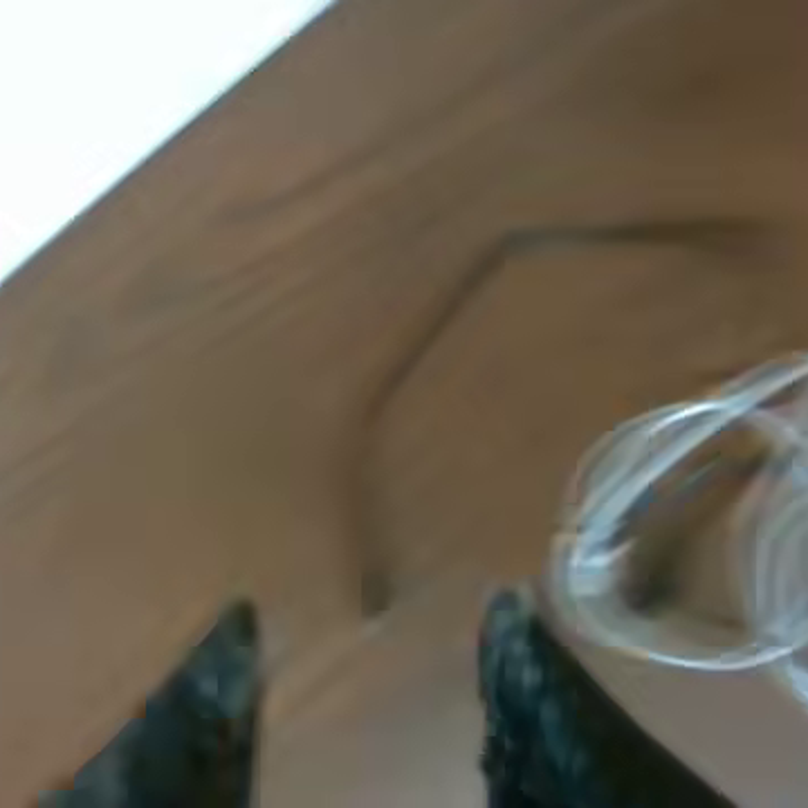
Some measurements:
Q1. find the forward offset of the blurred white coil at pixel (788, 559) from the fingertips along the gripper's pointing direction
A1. 17.2 centimetres

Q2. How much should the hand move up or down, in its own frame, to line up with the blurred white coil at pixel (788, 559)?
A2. down by 11.1 centimetres

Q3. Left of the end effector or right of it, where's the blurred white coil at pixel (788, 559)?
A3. right

